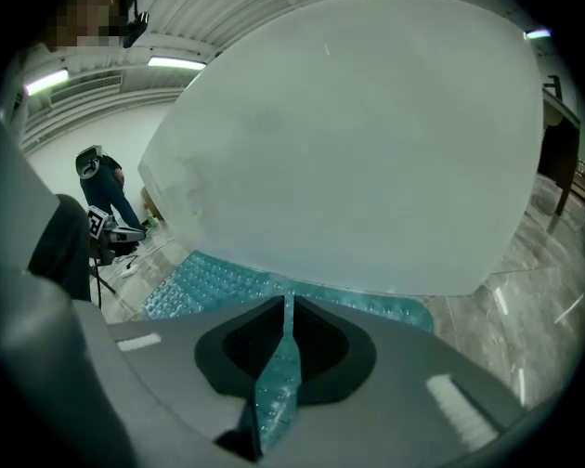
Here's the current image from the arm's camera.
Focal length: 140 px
In camera coordinates, the point at x=191, y=131 has a depth of 244 millimetres.
The estimated depth of the point at x=320, y=174 from the camera is 215 millimetres.
In the real scene, the point at x=368, y=144 and the point at x=225, y=134 are separated by 257 millimetres, point to point.
The point at x=266, y=261 appears at a camera distance of 430 millimetres.
A straight line from the point at x=266, y=261 to the point at x=380, y=266 would be 311 millimetres long.
The point at x=380, y=266 is at a depth of 274 millimetres.
